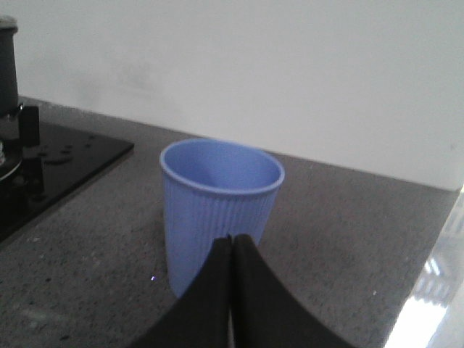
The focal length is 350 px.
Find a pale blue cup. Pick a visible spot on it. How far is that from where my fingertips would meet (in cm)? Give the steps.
Where the fingertips would meet: pixel (236, 262), depth ≈ 11.7 cm
Pale blue cup: pixel (204, 170), depth ≈ 26.1 cm
Forward = object depth - fingertip depth = 26.1 - 11.7 = 14.4 cm
Right of the fingertips ≈ -2.3 cm
Down from the fingertips ≈ -2.9 cm
Straight-line distance = √(forward² + right² + down²) = √(14.4² + (-2.3)² + (-2.9)²) = 14.9 cm
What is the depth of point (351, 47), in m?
0.49
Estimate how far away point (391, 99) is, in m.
0.51
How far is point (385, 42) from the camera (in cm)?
48.2
